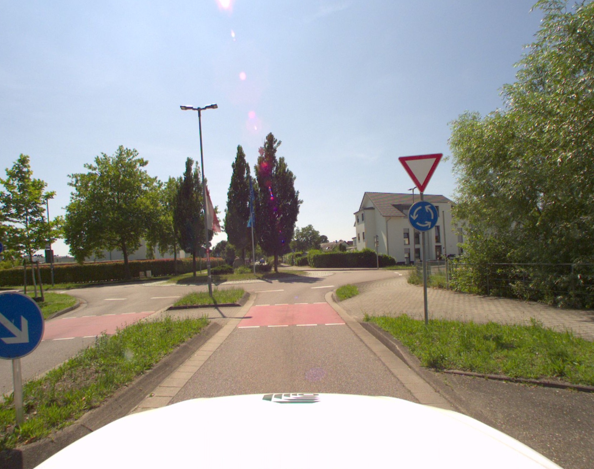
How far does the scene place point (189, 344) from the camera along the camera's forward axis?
19.7ft

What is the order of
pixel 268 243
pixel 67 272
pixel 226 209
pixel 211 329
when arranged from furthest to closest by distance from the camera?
pixel 67 272 → pixel 226 209 → pixel 268 243 → pixel 211 329

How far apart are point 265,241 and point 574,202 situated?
889 inches

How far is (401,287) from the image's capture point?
49.6ft

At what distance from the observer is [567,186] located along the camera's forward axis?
7536 millimetres

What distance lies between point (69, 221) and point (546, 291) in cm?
3963

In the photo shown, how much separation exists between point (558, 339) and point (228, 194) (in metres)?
32.4

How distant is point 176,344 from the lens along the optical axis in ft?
18.8

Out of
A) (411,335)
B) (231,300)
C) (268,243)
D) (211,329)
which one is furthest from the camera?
(268,243)

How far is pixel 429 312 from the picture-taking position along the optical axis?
873 cm

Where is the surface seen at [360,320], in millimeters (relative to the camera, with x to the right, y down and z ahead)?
(1589, 2165, 8671)

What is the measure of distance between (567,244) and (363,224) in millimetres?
43821

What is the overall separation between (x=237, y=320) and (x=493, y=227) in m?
8.28

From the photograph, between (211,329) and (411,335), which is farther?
(211,329)

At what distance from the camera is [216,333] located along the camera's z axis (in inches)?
288

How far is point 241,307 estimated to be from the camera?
1177cm

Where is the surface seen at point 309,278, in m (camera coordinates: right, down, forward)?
(0.81, 3.16, 24.80)

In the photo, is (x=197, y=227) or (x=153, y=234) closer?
(x=197, y=227)

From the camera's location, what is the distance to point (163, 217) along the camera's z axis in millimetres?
36770

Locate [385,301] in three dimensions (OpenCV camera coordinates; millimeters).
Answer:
(2883, 2218, 11403)

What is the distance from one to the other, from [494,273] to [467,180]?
359 cm

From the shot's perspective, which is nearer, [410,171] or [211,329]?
[410,171]

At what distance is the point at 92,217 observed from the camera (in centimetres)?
3446
